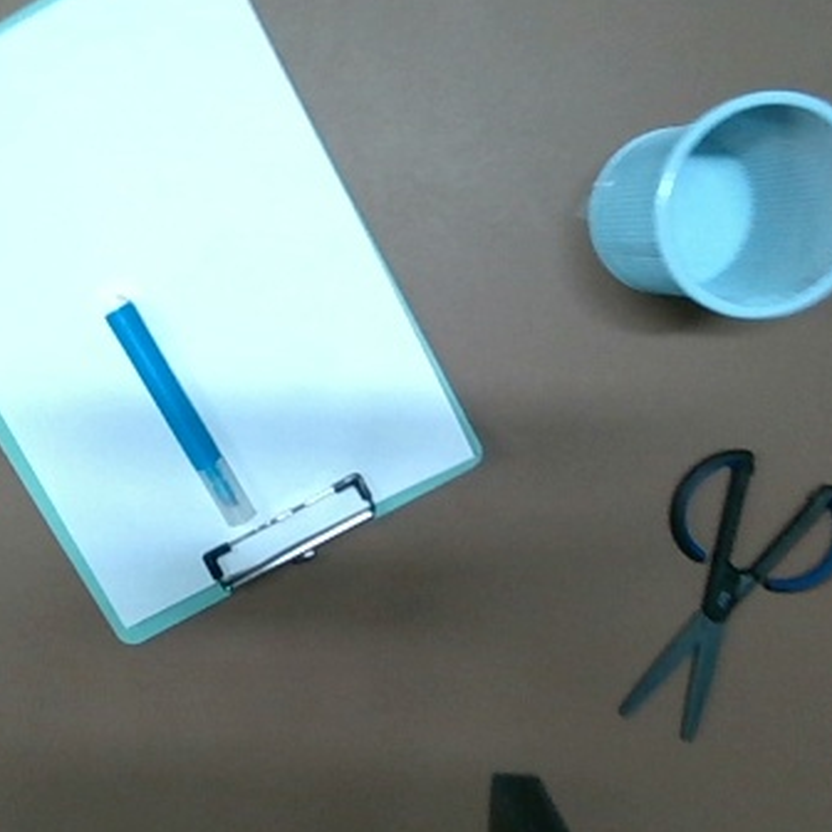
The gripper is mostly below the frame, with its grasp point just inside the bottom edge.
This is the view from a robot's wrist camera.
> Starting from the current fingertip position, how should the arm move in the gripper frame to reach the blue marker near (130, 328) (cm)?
6.2 left, 8.3 up, 33.1 forward
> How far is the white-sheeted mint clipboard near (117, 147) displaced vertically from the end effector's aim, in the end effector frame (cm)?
17.3 up
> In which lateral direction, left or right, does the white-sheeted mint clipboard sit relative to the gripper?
left
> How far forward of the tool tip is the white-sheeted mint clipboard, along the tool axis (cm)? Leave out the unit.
33.6
